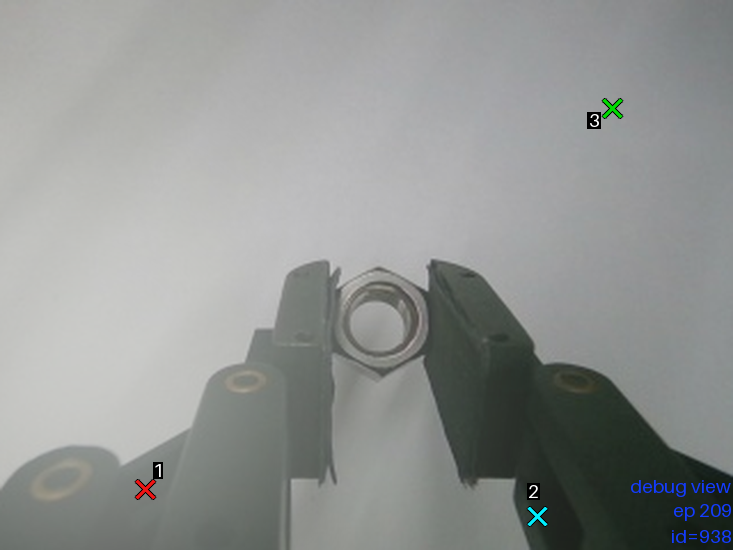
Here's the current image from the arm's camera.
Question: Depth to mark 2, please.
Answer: 7.0 cm

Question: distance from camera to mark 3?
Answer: 15.2 cm

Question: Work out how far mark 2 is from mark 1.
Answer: 5.3 cm

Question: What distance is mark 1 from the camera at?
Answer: 6.2 cm

